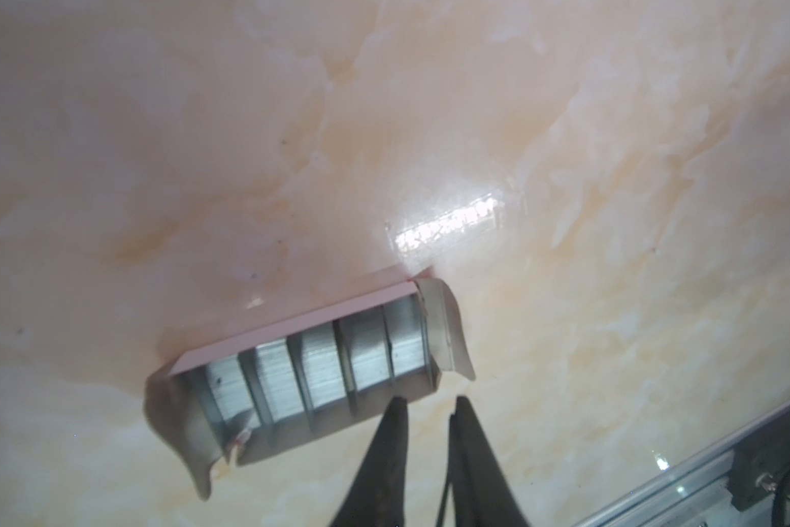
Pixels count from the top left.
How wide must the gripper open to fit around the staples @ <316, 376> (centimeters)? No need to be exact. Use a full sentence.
The width of the staples @ <316, 376> is 1 centimetre.
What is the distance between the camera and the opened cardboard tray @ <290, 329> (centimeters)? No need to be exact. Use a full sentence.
The distance from the camera to the opened cardboard tray @ <290, 329> is 10 centimetres.
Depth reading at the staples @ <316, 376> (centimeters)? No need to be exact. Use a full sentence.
From the lens, the staples @ <316, 376> is about 11 centimetres away.
